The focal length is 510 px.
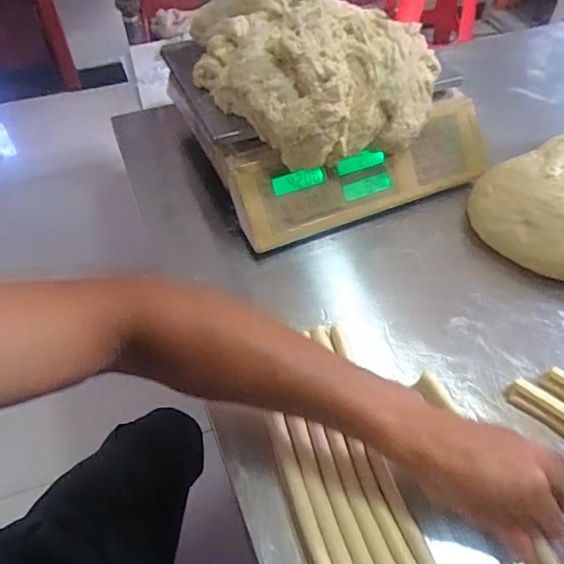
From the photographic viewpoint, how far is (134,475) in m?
0.719

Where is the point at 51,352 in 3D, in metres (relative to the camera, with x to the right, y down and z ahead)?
(-0.145, 0.045, 0.319)

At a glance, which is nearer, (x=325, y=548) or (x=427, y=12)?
(x=325, y=548)

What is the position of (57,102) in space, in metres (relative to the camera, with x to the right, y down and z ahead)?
(-1.035, -0.823, 2.413)

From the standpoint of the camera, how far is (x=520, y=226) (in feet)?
1.936

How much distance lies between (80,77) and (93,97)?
0.270 m

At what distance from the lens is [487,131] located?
0.898m

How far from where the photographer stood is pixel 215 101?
0.619 metres

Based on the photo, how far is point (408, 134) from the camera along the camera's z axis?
0.608 m

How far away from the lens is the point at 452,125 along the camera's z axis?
0.678 metres

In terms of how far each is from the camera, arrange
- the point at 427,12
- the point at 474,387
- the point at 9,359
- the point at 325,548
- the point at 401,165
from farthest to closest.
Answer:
the point at 427,12 → the point at 401,165 → the point at 474,387 → the point at 325,548 → the point at 9,359

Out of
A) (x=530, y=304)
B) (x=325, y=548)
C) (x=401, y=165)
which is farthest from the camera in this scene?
(x=401, y=165)

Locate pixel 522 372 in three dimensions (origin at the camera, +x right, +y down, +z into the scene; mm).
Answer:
(248, 94, 520)

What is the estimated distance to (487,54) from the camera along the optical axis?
945mm

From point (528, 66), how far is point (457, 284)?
0.576 meters

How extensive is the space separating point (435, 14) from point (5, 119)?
2101 millimetres

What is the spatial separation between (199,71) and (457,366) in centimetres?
46.3

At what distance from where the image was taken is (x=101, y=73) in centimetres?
236.8

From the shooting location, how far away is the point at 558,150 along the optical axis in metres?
0.608

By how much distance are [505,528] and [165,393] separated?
749mm

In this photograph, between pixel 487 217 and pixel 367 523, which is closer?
pixel 367 523

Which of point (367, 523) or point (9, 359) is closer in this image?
point (9, 359)

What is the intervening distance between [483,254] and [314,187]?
8.80 inches
